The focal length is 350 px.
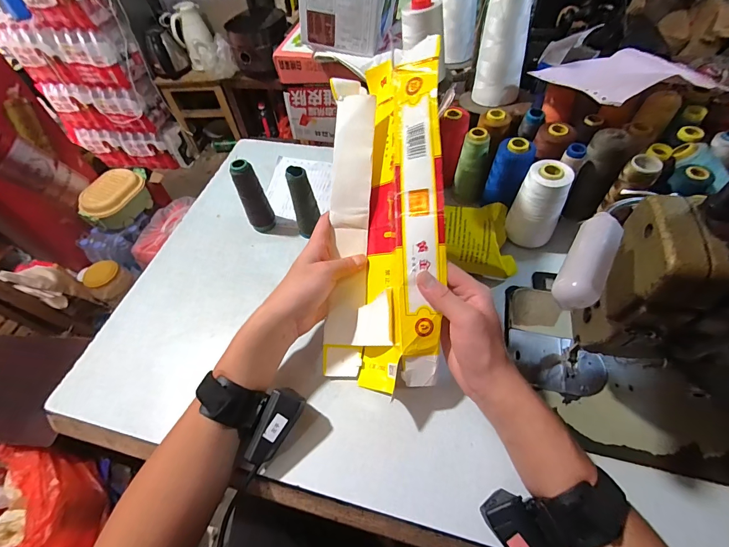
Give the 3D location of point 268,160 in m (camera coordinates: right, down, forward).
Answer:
(-0.172, -0.202, 0.626)

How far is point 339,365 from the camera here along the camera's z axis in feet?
1.276

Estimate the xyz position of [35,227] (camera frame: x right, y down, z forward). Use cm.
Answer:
(-116.9, -16.2, 124.3)

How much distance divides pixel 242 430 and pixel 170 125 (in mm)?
2034

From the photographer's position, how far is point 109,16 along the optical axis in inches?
59.85

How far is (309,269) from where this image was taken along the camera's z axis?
14.00 inches

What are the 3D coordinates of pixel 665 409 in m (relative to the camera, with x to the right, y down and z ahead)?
(0.299, 0.135, 0.348)

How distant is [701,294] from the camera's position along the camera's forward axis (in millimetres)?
206

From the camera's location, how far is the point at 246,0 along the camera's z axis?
1.642 metres

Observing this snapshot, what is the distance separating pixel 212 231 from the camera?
0.543 m

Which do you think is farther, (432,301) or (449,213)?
(449,213)

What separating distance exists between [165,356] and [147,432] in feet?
0.270

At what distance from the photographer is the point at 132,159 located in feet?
6.415

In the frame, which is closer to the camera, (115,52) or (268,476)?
(268,476)

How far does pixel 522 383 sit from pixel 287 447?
0.236m

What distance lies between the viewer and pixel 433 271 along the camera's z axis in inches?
12.88

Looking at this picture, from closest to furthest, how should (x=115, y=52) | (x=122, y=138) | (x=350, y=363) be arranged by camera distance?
(x=350, y=363) < (x=115, y=52) < (x=122, y=138)

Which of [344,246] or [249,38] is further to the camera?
[249,38]

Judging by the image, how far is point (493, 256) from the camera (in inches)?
17.09

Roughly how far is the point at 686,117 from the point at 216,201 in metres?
0.687

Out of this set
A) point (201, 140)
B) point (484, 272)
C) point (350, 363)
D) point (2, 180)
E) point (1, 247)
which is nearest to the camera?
point (350, 363)

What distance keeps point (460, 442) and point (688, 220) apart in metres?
0.264

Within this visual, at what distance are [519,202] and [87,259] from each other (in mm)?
1575
